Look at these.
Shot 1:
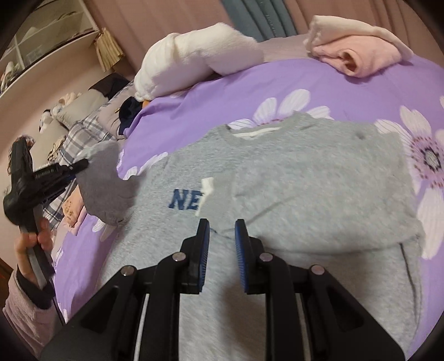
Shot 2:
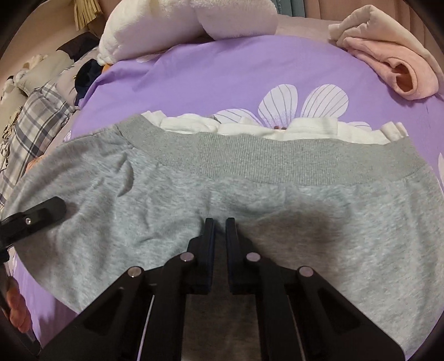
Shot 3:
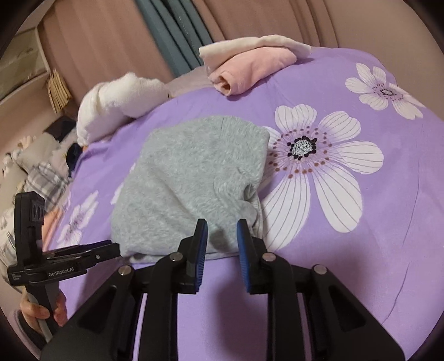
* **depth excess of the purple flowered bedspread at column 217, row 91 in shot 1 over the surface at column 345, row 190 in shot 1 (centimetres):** 27.2
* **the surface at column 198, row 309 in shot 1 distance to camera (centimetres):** 13.0
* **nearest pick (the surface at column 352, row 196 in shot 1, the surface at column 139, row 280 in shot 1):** surface at column 139, row 280 in shot 1
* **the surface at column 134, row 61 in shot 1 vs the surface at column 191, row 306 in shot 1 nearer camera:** surface at column 191, row 306 in shot 1
